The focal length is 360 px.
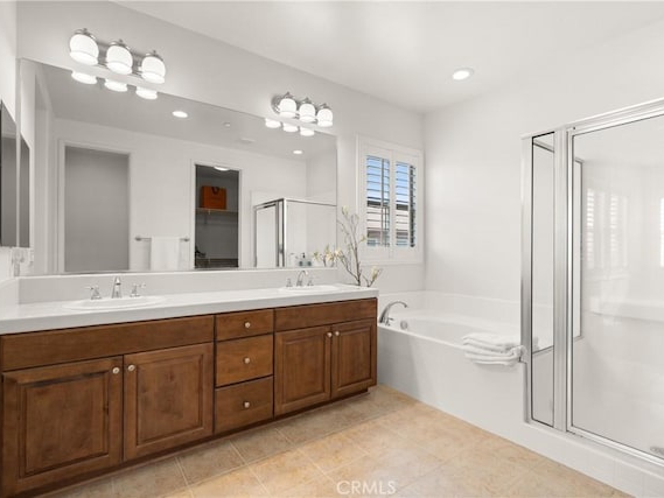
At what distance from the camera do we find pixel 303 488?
1.73 metres

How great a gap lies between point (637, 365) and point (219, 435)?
2.29 metres

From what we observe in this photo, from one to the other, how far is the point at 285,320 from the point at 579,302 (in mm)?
1682

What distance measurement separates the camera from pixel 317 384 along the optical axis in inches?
95.2

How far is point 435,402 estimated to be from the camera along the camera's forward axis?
263cm

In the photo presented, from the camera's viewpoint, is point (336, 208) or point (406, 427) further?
point (336, 208)

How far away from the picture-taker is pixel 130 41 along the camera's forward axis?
7.34ft

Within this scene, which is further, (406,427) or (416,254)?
(416,254)

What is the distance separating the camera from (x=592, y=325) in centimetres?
201

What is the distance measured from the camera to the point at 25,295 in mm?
1919

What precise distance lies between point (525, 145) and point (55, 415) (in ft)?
9.21

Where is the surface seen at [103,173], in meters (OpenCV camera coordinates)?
(-1.42, -0.47, 2.20)

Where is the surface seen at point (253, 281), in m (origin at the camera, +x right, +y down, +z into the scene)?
(-0.60, 0.25, 2.74)

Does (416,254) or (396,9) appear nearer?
(396,9)

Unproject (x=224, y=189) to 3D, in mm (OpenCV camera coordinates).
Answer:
(-785, -434, 2608)

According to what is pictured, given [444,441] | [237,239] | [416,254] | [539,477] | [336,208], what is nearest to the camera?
[539,477]

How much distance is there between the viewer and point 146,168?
233cm

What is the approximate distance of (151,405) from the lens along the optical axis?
178cm

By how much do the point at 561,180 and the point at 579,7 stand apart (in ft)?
3.78

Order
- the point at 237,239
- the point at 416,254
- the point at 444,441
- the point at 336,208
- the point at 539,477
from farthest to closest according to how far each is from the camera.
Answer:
the point at 416,254 → the point at 336,208 → the point at 237,239 → the point at 444,441 → the point at 539,477

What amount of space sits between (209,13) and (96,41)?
27.6 inches

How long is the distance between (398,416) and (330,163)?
2.09 metres

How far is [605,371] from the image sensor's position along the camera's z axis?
1.98 meters
